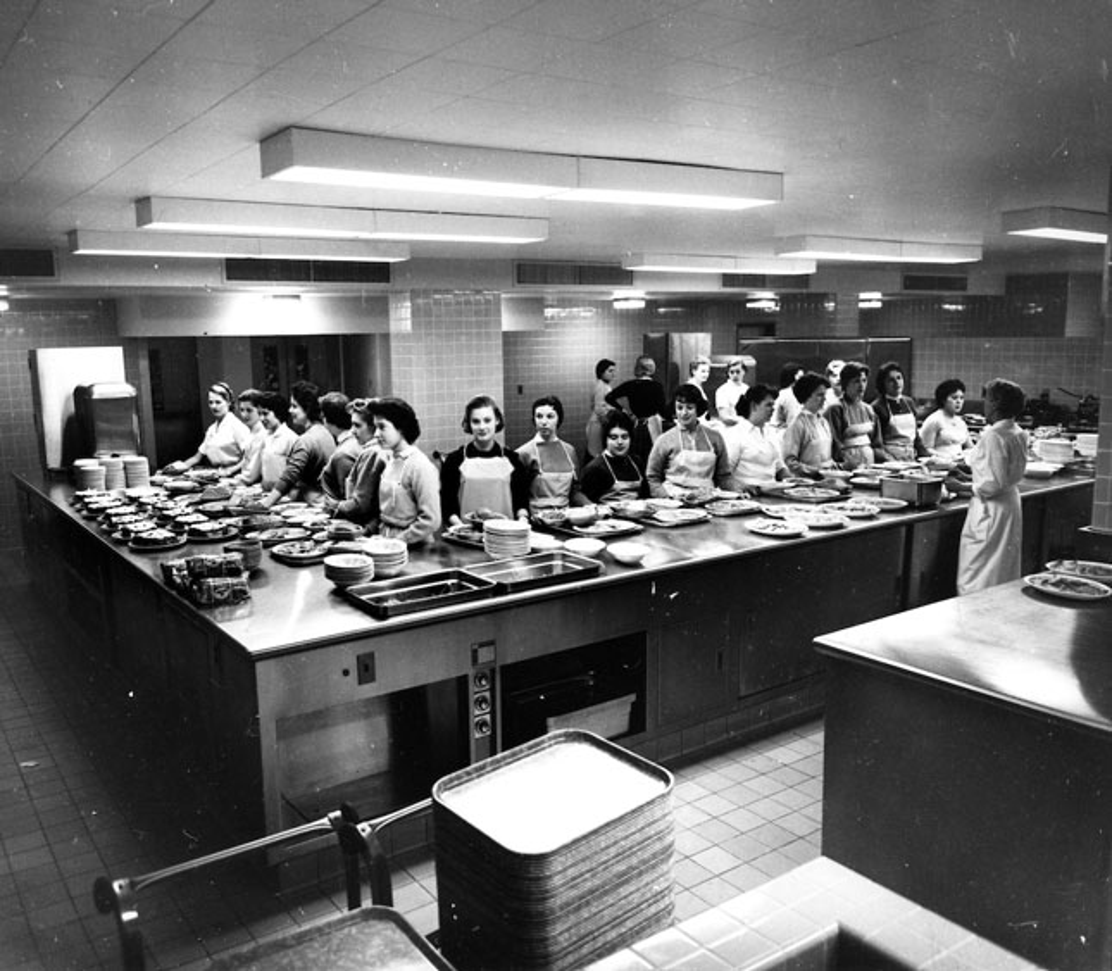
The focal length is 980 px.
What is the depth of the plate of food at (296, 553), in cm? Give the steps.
Opposite edges: (269, 551), (329, 551)
True span ≈ 30.0 cm
Span in the image = 329 − 269 = 60 px
Distance from the camera = focal length × true span / span in the image = 980 × 30.0 / 60 = 490.0 cm
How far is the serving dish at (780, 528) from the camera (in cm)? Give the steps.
Opposite edges: (746, 525), (807, 531)
True span ≈ 33.8 cm
Span in the image = √((807 − 746)² + (531 − 525)²) = 61 px
Distance from the camera = focal length × true span / span in the image = 980 × 33.8 / 61 = 543.0 cm
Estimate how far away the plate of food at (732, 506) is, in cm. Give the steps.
Opposite edges: (706, 509), (760, 506)
True span ≈ 33.9 cm
Span in the image = √((760 − 706)² + (509 − 506)²) = 54 px
Distance from the camera = focal length × true span / span in the image = 980 × 33.9 / 54 = 615.2 cm
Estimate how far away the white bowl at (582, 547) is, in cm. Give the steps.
Opposite edges: (563, 546), (605, 548)
True span ≈ 20.9 cm
Span in the image = √((605 − 563)² + (548 − 546)²) = 42 px
Distance from the camera = focal length × true span / span in the image = 980 × 20.9 / 42 = 487.7 cm
